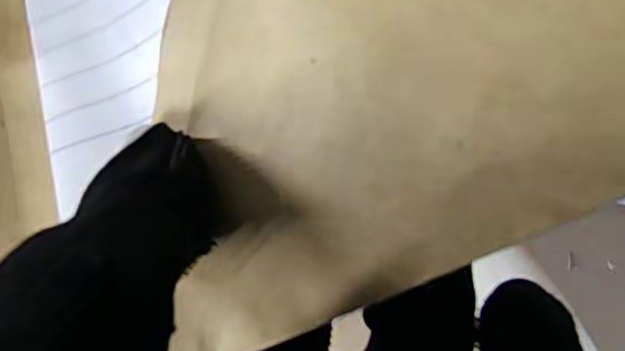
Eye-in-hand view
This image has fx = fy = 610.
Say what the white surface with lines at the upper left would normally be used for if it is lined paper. Lined paper is normally used for writing on.
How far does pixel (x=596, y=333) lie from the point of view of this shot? 0.453 meters
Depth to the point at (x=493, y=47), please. 0.112 meters
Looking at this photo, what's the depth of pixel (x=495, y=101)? 0.111 meters
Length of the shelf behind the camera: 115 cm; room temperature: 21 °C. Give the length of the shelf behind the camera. 115 cm
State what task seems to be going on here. A tan, paper-like sheet seems to be being handled, though the exact task isn't clear.
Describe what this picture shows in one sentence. A blurry close-up shows a large tan, paper-like sheet with black shapes along the lower edge and a white lined area at the upper left.
